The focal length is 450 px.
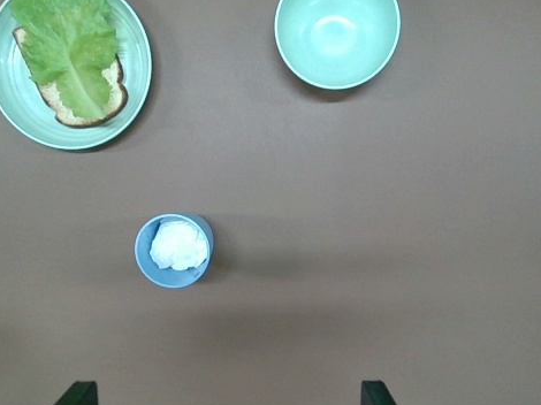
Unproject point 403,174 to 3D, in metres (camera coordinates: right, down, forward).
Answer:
(0.162, -0.034, 0.549)

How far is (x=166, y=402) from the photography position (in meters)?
0.576

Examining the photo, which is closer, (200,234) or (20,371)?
(200,234)

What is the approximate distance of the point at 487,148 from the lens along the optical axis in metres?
0.546

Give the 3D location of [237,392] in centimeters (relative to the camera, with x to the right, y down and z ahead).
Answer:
(-4.3, 25.1, 57.4)

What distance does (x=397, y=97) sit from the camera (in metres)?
0.542

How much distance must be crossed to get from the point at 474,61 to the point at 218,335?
459mm

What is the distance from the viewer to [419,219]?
21.79 inches

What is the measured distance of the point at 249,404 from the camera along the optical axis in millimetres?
575

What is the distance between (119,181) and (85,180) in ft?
0.140

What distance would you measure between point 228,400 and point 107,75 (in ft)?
1.435

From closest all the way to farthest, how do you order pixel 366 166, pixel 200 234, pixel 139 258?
pixel 139 258, pixel 200 234, pixel 366 166

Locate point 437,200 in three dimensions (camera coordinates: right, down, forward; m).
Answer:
(0.205, -0.002, 0.551)

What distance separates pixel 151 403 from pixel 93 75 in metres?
0.422

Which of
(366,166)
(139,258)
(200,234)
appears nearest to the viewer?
(139,258)

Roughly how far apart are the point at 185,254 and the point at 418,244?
0.285m

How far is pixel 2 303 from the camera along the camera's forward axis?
0.567 m

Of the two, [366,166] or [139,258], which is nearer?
[139,258]

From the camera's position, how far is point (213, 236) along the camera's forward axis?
0.557m

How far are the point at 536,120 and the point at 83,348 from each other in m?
0.636

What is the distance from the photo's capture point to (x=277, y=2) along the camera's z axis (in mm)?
534

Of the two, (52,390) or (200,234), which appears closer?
(200,234)

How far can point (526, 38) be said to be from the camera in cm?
53.5
